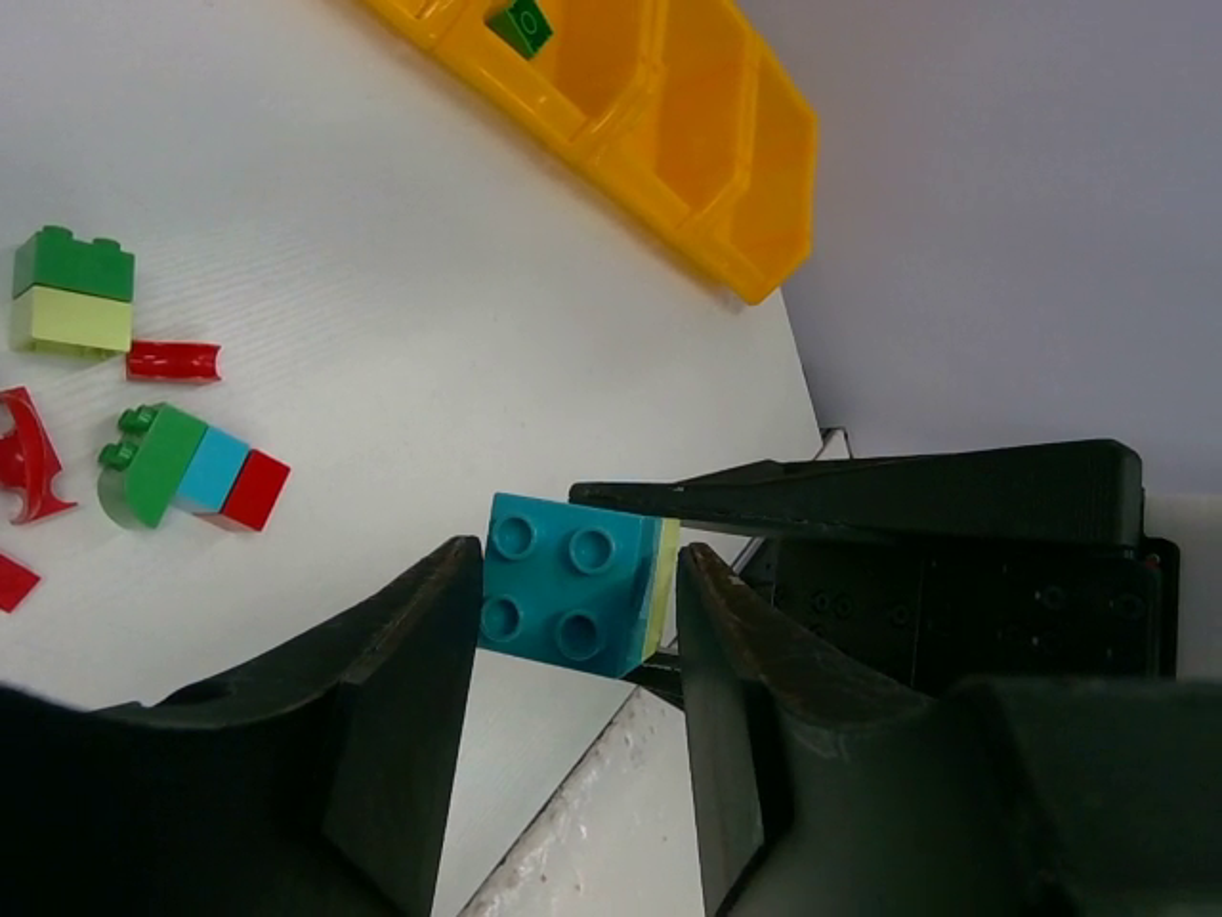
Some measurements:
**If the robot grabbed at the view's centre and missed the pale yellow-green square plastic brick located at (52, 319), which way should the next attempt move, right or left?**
left

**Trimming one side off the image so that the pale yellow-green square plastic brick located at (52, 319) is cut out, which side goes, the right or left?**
left

